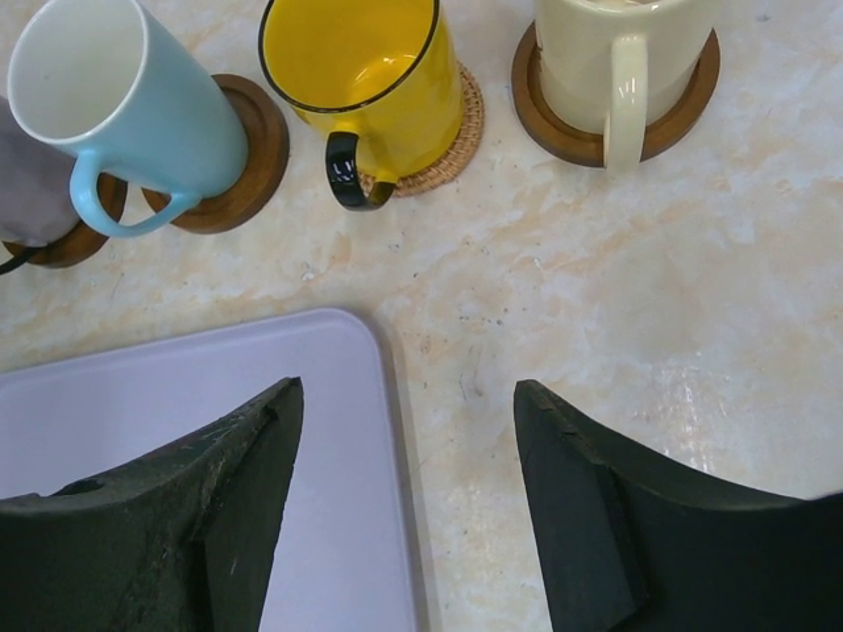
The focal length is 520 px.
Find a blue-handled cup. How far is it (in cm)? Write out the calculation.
Location: (107, 88)
Edges: (58, 148), (192, 59)
Size in the image = √((192 - 58)² + (148 - 59)²) = 161 px
True size ≈ 7.9 cm
Depth = focal length × true size / size in the image = 520 × 7.9 / 161 = 25.5 cm
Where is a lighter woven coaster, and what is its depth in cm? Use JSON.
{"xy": [443, 171], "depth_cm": 30.0}
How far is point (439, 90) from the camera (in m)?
0.25
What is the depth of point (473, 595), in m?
0.27
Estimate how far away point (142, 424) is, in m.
0.33
